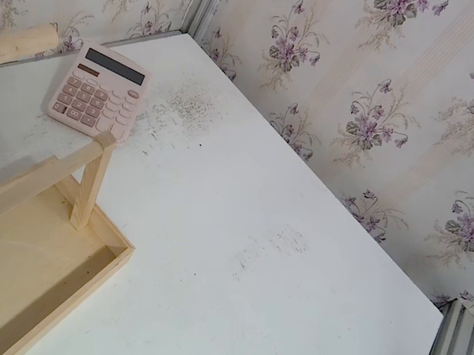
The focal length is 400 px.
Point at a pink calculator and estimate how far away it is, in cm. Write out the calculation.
Pixel: (98, 95)
Edge pixels: (66, 76), (138, 112)
Apparent span = √((138 - 66)² + (112 - 76)²) = 80 px
Physical span ≈ 11.9 cm
Distance from the camera = focal length · physical span / apparent span = 400 · 11.9 / 80 = 59.5 cm
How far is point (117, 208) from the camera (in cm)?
52.5
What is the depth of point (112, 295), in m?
0.45
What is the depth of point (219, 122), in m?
0.72
